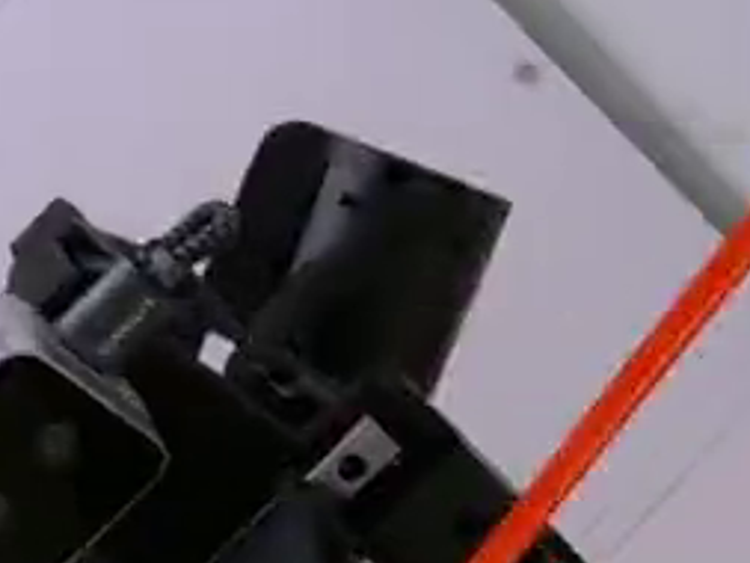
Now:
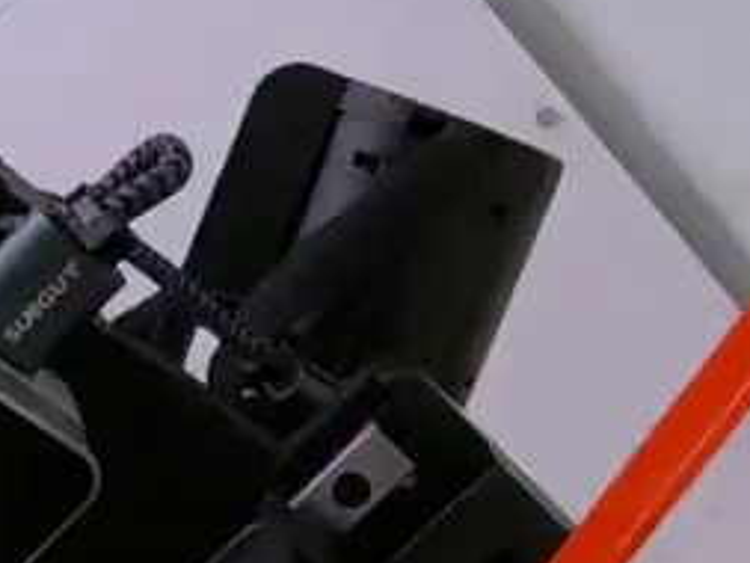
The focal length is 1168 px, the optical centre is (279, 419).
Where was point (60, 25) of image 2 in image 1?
[49, 22]
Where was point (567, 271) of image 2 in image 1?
[557, 218]
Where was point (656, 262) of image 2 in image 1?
[643, 203]
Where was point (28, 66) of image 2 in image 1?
[21, 64]
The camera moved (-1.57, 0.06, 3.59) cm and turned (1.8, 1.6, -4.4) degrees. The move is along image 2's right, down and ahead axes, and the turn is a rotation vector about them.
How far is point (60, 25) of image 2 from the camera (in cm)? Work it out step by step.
Match in image 1: (49, 22)
Lens distortion: small
With the camera's turn undone = (49, 22) rotated by (-1.8, -1.6, 4.4) degrees = (47, 43)
Shift in y = 43 - 25 = 18 px
Pixels from centre = 43 - 419 = -376 px
Depth = (focal length × move down - pixels from centre × move ahead) / shift = (1168 × 0.06 - (-376) × 3.59) / 18 = (70.08 - (-1349.84)) / 18 = 1419.92 / 18 = 78.9 cm
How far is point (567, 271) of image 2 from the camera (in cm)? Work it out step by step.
Match in image 1: (557, 218)
Lens distortion: small
With the camera's turn undone = (557, 218) rotated by (-1.8, -1.6, 4.4) degrees = (535, 277)
Shift in x = 535 - 567 = -32 px
Pixels from centre = 535 - 279 = 256 px
Depth = (focal length × move right - pixels from centre × move ahead) / shift = (1168 × (-1.57) - 256 × 3.59) / (-32) = (-1833.76 - 919.04) / (-32) = -2752.8 / (-32) = 86.0 cm
